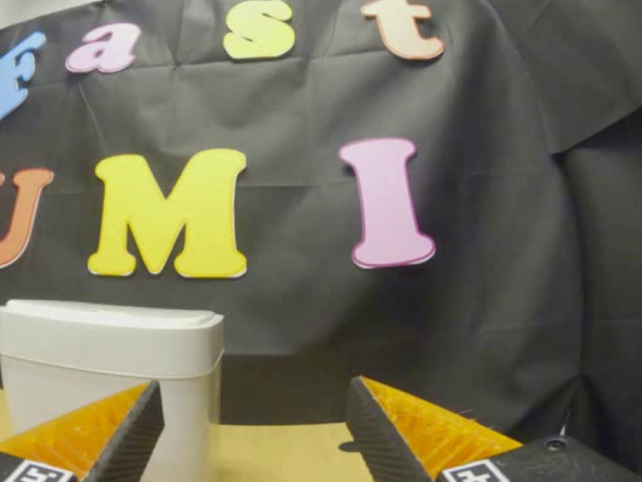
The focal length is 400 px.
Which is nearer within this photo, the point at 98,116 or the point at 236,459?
the point at 236,459

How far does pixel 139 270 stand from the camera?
0.762 m

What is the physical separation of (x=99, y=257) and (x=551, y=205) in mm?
1034

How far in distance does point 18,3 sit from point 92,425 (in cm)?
252.0

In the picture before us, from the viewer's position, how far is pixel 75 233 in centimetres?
75.9

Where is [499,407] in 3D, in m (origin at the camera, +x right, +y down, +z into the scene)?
(0.416, 0.424, 0.724)

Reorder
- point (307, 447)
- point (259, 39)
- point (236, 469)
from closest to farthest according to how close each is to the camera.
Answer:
point (236, 469), point (307, 447), point (259, 39)

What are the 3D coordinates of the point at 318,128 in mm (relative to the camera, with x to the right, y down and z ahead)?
(0, -290, 843)

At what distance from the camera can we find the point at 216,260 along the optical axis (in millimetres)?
773

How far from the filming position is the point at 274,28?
35.22 inches

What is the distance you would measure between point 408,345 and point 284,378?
26.3 centimetres

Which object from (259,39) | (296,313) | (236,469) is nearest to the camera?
(236,469)

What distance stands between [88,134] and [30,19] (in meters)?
0.769

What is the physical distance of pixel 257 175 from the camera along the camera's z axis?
81.2 centimetres

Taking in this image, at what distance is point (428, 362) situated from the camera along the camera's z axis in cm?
75.5

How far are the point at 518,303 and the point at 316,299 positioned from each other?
443mm

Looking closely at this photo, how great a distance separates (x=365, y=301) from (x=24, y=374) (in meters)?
0.619

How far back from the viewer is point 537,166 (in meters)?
0.780

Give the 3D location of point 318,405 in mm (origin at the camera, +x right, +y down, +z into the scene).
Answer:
(7, 389, 738)

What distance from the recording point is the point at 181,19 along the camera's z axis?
893 mm

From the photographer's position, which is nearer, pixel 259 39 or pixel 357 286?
pixel 357 286

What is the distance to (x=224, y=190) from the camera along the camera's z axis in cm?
80.0
